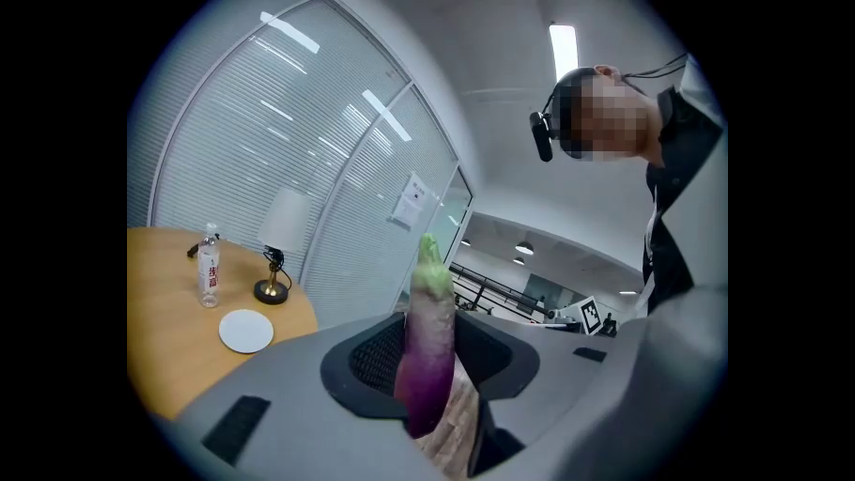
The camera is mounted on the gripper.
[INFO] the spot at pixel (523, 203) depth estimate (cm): 217
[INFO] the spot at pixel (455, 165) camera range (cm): 172
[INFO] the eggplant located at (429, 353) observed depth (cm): 8
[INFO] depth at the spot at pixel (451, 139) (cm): 144
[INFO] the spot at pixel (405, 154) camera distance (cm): 112
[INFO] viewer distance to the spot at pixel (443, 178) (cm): 163
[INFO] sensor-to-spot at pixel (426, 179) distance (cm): 141
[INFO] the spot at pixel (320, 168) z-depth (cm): 68
